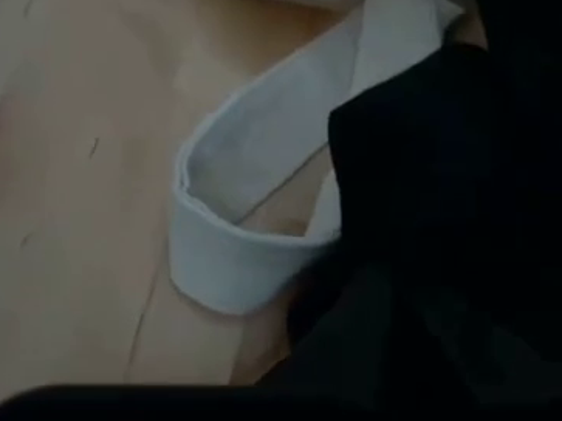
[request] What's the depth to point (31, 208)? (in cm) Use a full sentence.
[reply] From where the picture was taken, point (31, 208) is about 15.7 centimeters away.
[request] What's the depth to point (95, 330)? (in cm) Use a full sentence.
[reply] From where the picture was taken, point (95, 330) is about 15.0 centimeters away.
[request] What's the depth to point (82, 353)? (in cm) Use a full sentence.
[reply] From where the picture was taken, point (82, 353) is about 14.7 centimeters away.
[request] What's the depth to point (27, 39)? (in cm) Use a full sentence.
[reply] From where the picture was taken, point (27, 39) is about 17.3 centimeters away.
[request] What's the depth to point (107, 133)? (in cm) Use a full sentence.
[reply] From where the picture was taken, point (107, 133) is about 16.9 centimeters away.
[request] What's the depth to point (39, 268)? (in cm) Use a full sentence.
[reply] From where the picture was taken, point (39, 268) is about 15.2 centimeters away.
